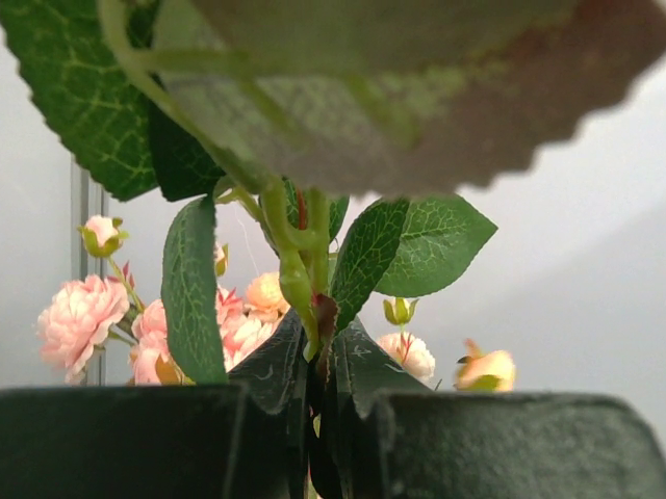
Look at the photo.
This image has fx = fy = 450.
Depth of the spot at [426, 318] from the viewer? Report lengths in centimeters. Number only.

60.4

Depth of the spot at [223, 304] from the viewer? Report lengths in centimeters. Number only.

38.1

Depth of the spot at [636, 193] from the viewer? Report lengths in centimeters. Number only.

59.2

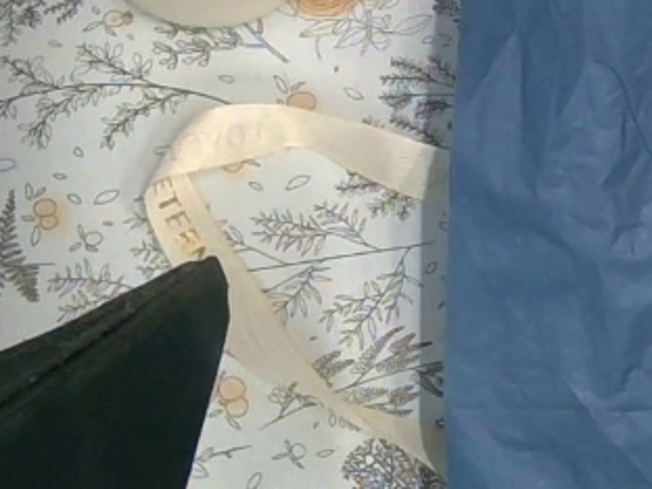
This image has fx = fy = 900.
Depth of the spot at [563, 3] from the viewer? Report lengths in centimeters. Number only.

40.7

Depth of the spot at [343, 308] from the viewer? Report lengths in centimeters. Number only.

39.0

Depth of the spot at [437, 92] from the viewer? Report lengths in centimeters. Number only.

42.1

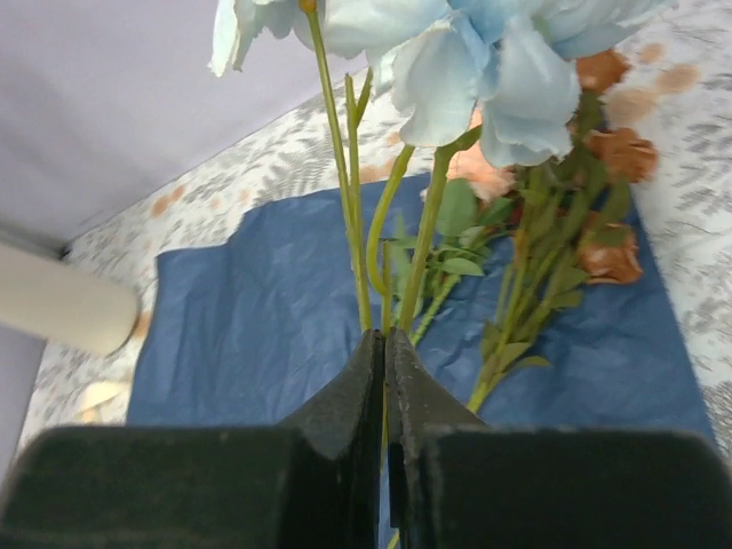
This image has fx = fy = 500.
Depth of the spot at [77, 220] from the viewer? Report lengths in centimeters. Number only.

86.9

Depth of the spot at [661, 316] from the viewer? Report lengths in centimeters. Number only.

31.8

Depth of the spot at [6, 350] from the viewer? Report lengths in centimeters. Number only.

83.1

